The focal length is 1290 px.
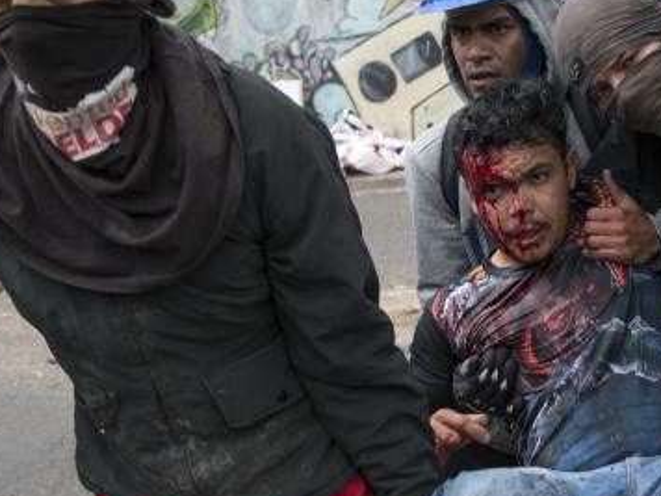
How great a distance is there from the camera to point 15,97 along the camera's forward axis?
85.5 inches

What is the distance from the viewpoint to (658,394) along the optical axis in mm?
2380

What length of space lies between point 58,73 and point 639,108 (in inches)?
42.0

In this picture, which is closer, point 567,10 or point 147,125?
point 147,125

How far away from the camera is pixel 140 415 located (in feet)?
7.04

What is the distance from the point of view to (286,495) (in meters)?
2.12

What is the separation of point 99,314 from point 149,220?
0.18m

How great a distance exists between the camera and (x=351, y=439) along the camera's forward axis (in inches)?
84.0

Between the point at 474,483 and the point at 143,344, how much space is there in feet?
1.85

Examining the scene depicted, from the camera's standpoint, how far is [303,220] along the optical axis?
2038mm

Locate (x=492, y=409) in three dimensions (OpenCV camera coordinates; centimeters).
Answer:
(32, 32, 255)

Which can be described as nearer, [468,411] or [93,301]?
[93,301]

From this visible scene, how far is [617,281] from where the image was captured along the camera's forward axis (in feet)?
8.02

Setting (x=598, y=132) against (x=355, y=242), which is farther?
(x=598, y=132)

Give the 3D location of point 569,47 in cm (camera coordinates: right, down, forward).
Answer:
(48, -40, 257)

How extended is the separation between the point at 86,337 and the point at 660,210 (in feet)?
3.69

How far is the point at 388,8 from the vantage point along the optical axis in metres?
14.7

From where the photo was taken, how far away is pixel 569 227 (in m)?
2.51

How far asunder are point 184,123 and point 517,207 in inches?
28.8

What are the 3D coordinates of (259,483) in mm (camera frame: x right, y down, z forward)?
(-113, 381, 2120)

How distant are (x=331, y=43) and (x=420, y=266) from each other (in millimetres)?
12467
